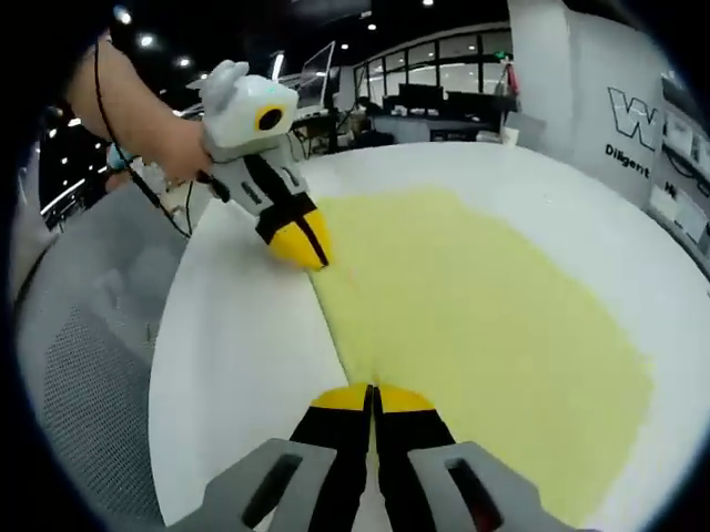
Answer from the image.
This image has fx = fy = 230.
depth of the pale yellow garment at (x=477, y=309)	16 centimetres
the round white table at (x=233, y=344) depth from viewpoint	15 centimetres
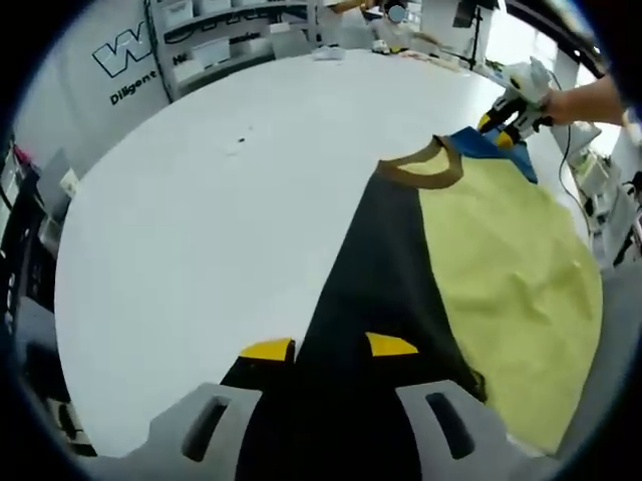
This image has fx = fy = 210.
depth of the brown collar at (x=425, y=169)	21 centimetres
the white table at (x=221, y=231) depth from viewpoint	18 centimetres
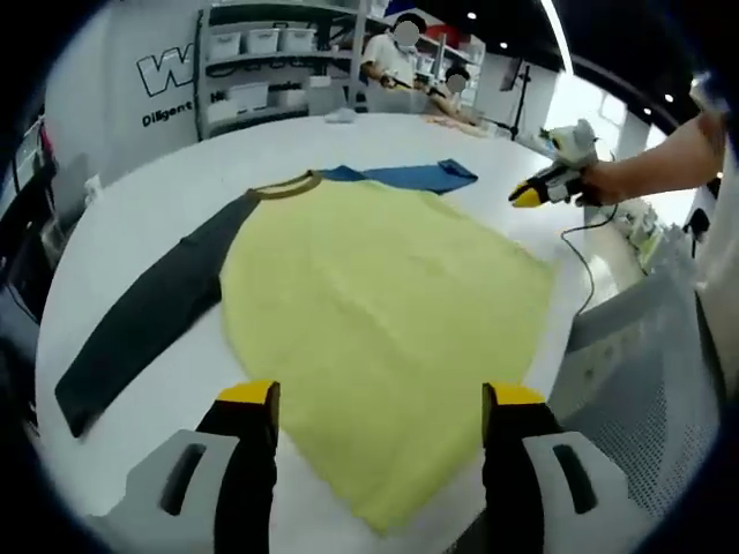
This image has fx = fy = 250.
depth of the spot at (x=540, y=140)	240 centimetres
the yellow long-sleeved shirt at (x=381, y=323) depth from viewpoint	21 centimetres
